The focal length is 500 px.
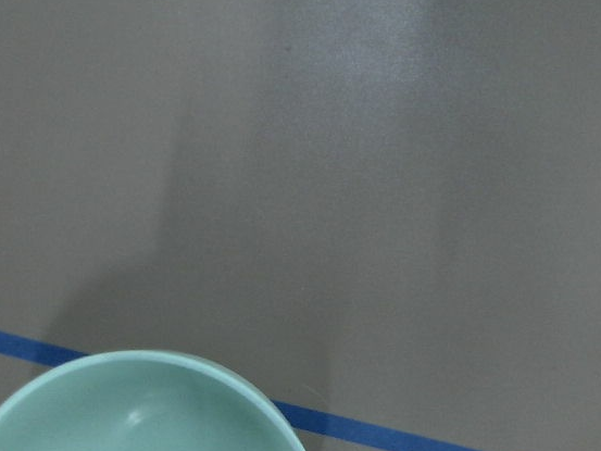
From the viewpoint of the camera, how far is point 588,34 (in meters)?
0.23

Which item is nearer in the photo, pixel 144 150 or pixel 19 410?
pixel 19 410

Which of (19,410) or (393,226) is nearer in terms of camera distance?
(19,410)

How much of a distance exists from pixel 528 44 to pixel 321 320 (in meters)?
0.16

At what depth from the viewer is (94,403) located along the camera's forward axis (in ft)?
0.67

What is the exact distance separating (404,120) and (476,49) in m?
0.05

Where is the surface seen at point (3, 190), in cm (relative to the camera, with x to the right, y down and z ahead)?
(-13.7, -1.6, 22.9)

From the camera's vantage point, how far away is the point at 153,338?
22.7 cm

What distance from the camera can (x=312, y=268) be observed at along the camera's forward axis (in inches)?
8.99

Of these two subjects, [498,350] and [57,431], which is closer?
[57,431]

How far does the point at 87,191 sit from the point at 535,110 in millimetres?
209

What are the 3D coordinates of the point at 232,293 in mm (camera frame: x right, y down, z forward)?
(-31, 31, 228)

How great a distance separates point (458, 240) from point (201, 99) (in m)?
0.13

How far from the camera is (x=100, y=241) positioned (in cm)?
22.9

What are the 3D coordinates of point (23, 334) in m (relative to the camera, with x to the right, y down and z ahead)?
(-0.127, 0.050, 0.227)

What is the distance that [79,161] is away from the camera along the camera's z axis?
9.03 inches

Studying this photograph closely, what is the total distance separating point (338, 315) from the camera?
0.748ft

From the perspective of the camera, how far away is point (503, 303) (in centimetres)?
22.8

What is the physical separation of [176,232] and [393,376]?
11.8cm

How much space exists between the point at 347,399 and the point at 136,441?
0.310 feet

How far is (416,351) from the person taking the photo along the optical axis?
0.746 ft
